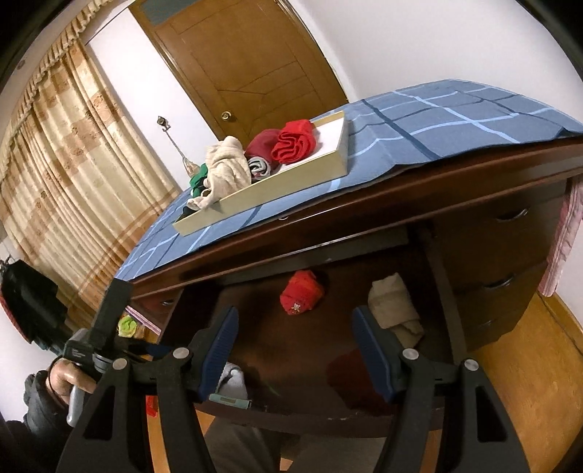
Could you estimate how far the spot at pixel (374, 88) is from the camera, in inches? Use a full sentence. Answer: In camera coordinates, the spot at pixel (374, 88) has a depth of 38.1 inches.
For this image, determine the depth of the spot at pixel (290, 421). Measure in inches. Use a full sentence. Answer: The camera is separated from the spot at pixel (290, 421) by 5.3 inches.
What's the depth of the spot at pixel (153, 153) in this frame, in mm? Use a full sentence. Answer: The range from the camera to the spot at pixel (153, 153) is 1213 millimetres.
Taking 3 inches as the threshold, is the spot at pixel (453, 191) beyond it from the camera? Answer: yes
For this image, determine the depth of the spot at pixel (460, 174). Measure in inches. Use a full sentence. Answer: Measured from the camera, the spot at pixel (460, 174) is 6.0 inches away.
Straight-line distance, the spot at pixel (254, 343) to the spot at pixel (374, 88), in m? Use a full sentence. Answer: A string stretched from the spot at pixel (254, 343) to the spot at pixel (374, 88) would measure 1.354 metres.
